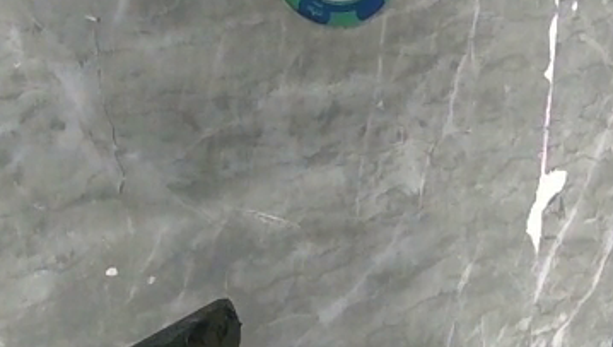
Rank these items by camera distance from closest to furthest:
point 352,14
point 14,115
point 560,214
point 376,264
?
point 14,115
point 352,14
point 376,264
point 560,214

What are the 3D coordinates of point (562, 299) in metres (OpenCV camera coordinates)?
(0.102, 0.050, 0.281)

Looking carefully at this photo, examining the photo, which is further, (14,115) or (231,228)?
(231,228)

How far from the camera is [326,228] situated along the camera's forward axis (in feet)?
0.78

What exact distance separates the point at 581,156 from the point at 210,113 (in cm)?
13.9

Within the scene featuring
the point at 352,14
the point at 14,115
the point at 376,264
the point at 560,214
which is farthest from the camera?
the point at 560,214

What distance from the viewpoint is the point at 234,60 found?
217 mm

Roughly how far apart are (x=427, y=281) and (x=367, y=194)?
42 mm

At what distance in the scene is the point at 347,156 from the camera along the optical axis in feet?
0.77

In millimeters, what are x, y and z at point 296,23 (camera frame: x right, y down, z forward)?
(-2, -43, 221)

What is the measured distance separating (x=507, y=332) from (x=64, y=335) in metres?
0.15

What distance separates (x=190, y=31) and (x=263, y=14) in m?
0.02

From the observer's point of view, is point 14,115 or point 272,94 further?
point 272,94

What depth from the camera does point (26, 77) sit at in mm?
200

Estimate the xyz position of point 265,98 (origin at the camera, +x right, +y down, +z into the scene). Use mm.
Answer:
(-11, -21, 222)

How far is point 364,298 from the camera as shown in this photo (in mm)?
249

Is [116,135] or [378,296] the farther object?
[378,296]

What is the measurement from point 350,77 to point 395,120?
0.02 metres

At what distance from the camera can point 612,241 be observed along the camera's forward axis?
284 mm

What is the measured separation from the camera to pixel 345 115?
0.761ft

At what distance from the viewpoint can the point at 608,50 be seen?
26.2 centimetres

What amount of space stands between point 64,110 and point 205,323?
9.5 centimetres

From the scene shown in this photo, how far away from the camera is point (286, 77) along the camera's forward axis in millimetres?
223
